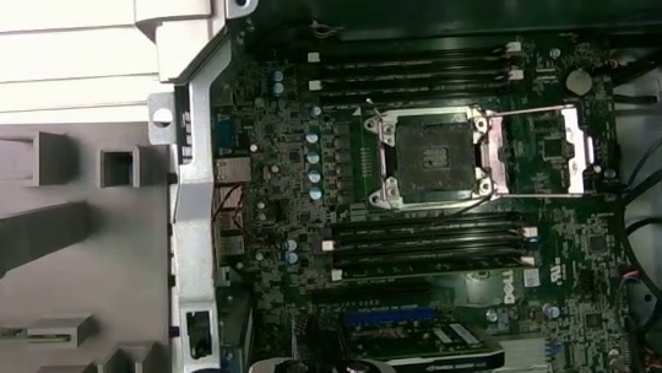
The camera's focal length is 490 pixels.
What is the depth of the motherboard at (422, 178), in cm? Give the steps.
Actual span ≈ 22.9 cm
Endpoints: (418, 371), (426, 40)
Span in the image = sqrt((426 - 418)^2 + (371 - 40)^2) = 331 px
Distance from the camera = focal length * actual span / span in the image = 490 * 22.9 / 331 = 33.9 cm
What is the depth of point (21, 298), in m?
0.369
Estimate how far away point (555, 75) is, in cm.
37.0
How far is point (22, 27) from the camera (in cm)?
38.1
